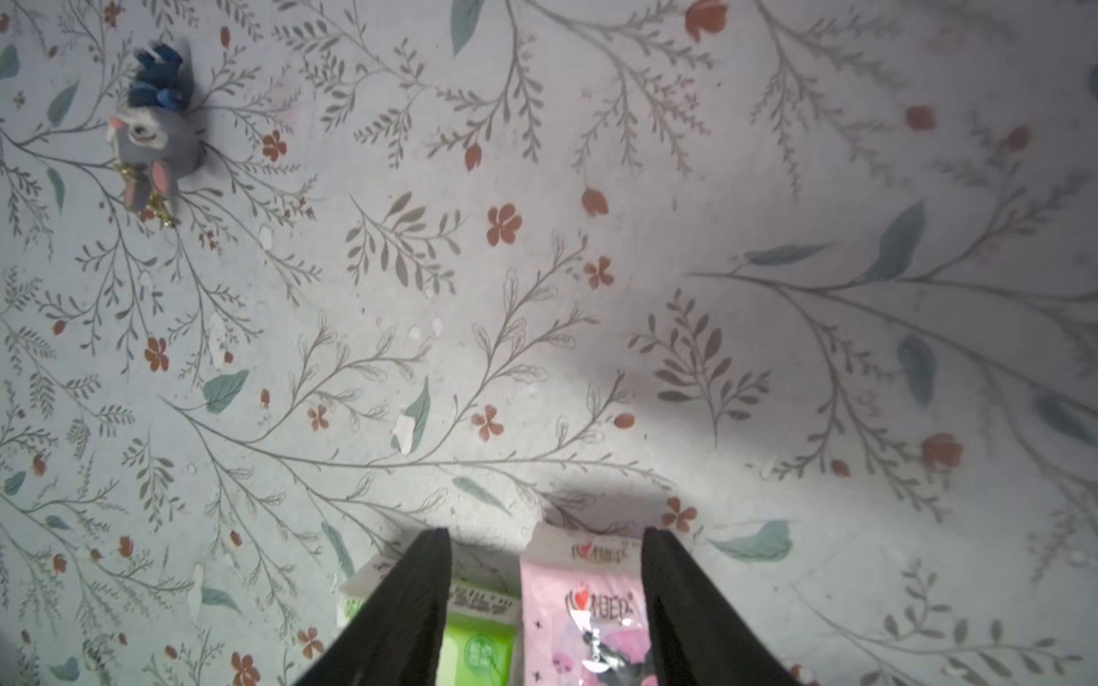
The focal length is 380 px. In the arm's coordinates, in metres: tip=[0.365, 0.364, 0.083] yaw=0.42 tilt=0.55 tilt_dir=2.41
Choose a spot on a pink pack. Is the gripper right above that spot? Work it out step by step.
Pink pack: pixel (585, 615)
Where the gripper would land: (584, 475)
Gap right in the picture: about 0.005 m
Gap up in the picture: about -0.034 m
Picture right, in the arm's axes = (cos(yaw), sin(yaw)) = (cos(0.42), sin(0.42)) = (0.913, 0.408)
Picture up, in the arm's axes = (-sin(yaw), cos(yaw)) = (-0.408, 0.913)
Move = gap right * picture right + gap up * picture up = 0.005 * (0.913, 0.408) + (-0.034) * (-0.408, 0.913) = (0.018, -0.029) m
Target = tip + move = (0.365, 0.364) + (0.018, -0.029) = (0.383, 0.335) m
Distance to move = sqrt(0.018^2 + (-0.029)^2) = 0.034 m
Lined up (within 0.02 m)? 0.034 >= 0.02, so no
